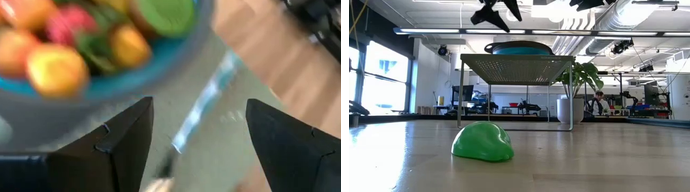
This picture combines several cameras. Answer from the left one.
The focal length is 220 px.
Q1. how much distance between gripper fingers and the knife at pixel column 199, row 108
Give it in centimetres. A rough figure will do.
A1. The fingertips are 11 centimetres from the knife at pixel column 199, row 108.

